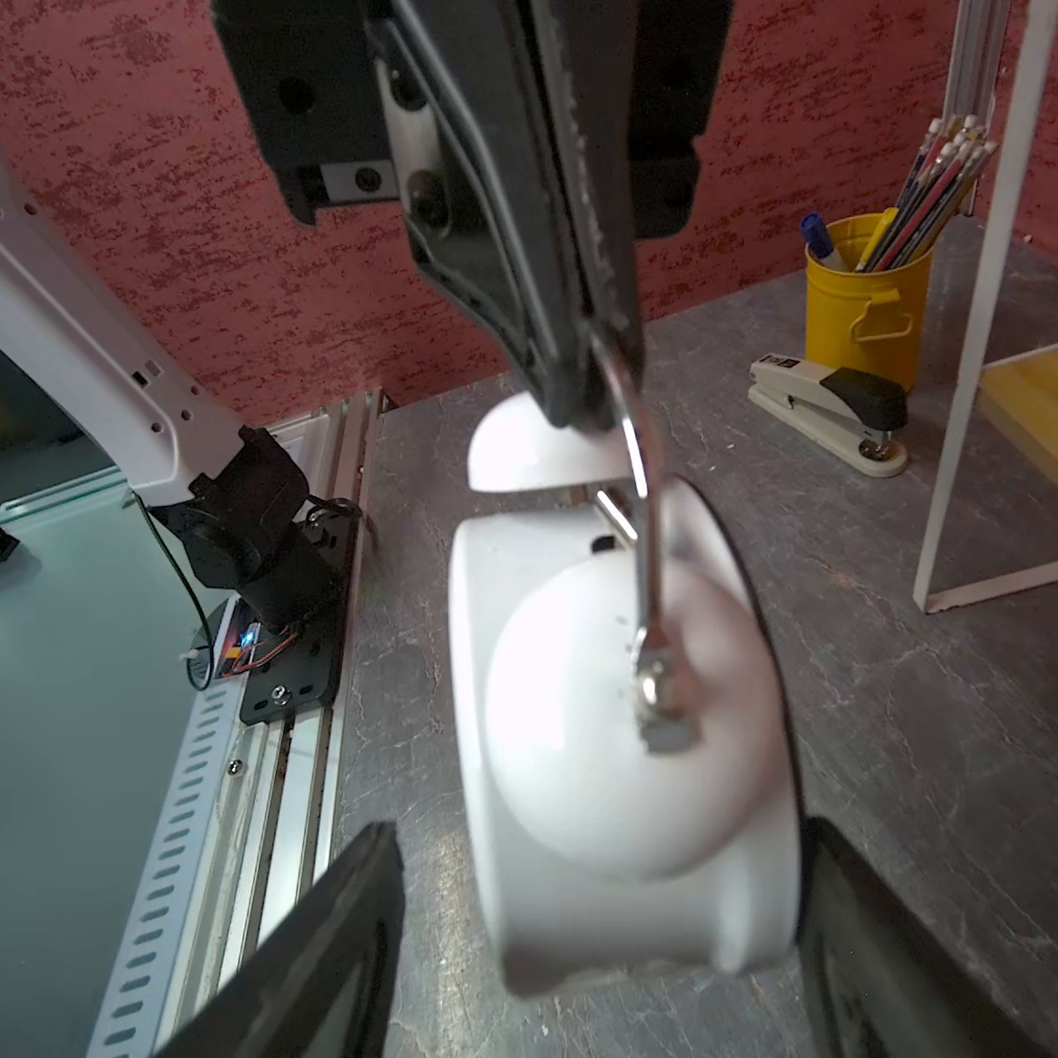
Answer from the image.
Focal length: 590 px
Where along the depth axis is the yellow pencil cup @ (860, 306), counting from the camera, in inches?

17.5 in.

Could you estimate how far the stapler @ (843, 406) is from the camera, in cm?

Approximately 45.3 cm.

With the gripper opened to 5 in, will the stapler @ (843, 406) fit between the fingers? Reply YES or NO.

YES.

